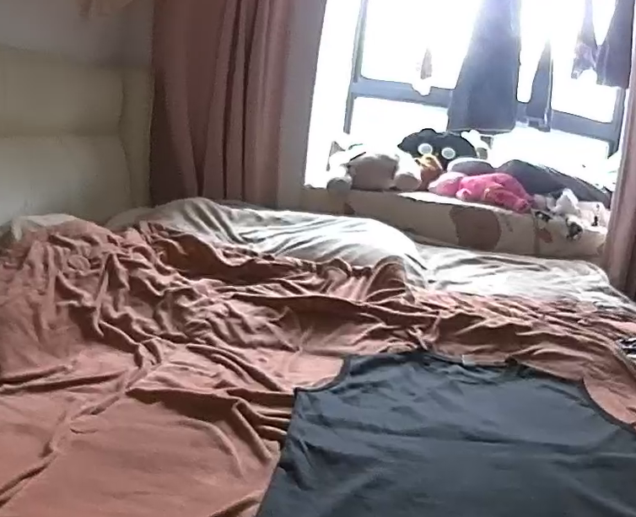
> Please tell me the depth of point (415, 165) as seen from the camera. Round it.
Approximately 2.00 meters
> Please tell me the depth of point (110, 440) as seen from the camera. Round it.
Approximately 0.56 meters
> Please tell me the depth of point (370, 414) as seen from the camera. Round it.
Approximately 0.67 meters
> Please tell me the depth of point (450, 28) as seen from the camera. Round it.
Approximately 2.25 meters
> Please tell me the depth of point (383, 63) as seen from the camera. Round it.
Approximately 2.45 meters
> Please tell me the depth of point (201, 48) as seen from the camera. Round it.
Approximately 1.74 meters
